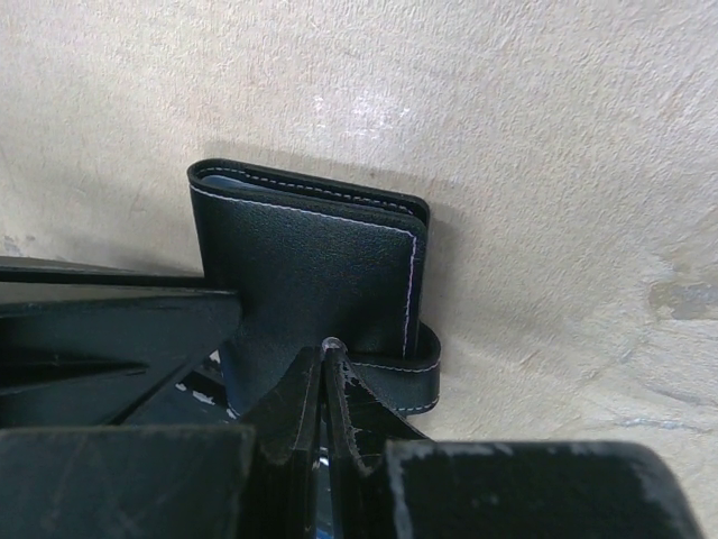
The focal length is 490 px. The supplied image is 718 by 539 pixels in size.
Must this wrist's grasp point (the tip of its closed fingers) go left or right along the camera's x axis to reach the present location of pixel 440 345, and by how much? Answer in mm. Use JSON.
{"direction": "right", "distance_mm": 36}

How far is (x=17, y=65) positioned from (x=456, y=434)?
0.675 feet

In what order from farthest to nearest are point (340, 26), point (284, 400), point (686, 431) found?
point (686, 431) > point (340, 26) > point (284, 400)

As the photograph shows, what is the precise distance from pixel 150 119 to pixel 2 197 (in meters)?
0.111

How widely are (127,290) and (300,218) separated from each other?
2.26 inches

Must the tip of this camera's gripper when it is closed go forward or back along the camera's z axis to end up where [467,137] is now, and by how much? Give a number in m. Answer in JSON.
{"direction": "back", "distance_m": 0.026}

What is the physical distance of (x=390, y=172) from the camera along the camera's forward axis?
0.134 meters

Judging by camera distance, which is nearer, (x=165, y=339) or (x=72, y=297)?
(x=72, y=297)

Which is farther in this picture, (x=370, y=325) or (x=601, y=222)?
(x=370, y=325)

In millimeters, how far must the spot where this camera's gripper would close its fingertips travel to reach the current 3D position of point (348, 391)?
46

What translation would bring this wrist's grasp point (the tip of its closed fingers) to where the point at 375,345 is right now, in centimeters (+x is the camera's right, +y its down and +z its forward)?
(1.5, -0.5, 0.5)

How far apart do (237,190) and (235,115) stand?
0.072 feet

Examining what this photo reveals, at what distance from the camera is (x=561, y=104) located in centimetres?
11.0

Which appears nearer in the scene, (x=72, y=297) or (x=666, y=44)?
(x=666, y=44)

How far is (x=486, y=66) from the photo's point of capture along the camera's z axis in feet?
0.366

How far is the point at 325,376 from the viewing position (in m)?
0.113

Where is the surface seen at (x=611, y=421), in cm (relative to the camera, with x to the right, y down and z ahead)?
(7.6, 4.6, 14.9)

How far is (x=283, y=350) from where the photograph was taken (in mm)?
170

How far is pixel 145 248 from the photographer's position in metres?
0.191

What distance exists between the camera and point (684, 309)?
0.405 feet

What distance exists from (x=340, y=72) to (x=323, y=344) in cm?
8.3

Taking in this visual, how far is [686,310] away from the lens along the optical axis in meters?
0.123

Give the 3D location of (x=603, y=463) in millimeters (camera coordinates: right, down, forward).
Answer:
(16, 13, 33)

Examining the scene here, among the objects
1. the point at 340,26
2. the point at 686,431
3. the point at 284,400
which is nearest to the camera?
the point at 284,400

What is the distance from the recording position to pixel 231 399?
0.642ft

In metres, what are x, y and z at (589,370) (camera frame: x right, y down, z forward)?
(0.066, 0.029, 0.143)

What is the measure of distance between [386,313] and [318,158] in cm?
4.9
